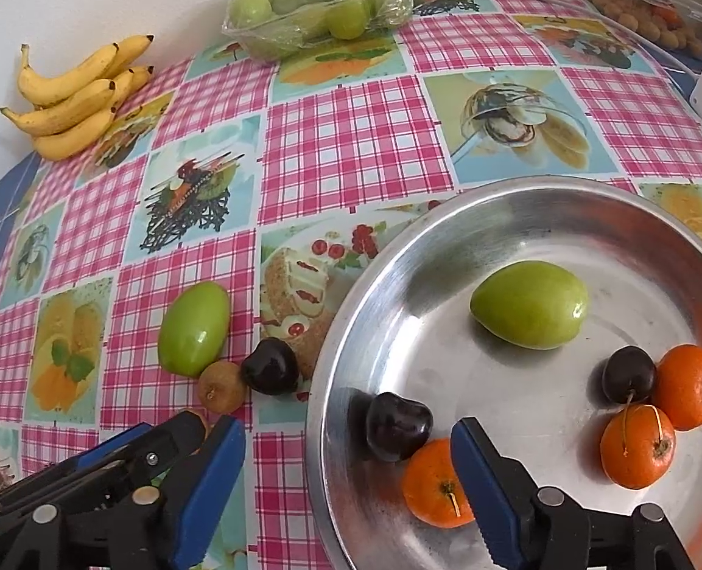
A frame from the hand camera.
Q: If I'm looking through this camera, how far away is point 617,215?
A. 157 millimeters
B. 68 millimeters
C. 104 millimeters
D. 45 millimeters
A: A
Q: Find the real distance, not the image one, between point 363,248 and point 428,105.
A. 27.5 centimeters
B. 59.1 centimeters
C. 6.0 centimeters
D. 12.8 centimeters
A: D
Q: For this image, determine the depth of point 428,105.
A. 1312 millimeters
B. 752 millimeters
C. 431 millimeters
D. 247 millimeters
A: D
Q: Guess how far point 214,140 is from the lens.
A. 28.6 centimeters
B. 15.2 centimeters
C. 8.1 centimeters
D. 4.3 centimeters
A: A
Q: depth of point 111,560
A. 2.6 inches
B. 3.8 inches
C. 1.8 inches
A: C
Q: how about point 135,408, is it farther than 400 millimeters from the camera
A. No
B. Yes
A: A
